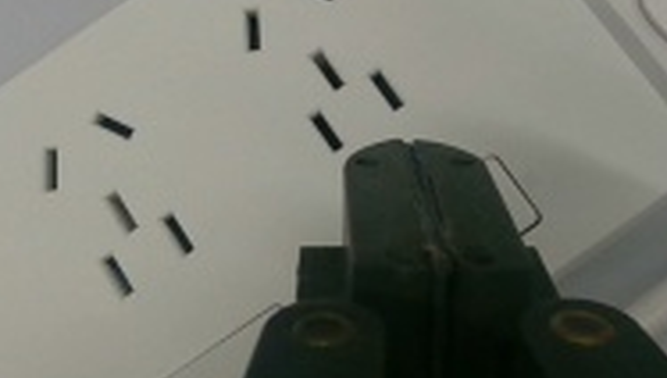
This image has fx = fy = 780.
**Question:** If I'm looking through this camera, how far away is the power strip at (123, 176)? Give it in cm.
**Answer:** 13.8 centimeters

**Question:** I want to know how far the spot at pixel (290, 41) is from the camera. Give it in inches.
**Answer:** 5.4 inches

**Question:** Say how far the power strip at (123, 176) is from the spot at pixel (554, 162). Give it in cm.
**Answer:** 7.5 centimeters

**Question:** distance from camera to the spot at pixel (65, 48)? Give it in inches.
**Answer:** 5.7 inches

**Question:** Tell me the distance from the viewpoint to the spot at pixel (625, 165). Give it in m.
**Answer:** 0.127 meters

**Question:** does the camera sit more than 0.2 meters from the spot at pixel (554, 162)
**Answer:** no

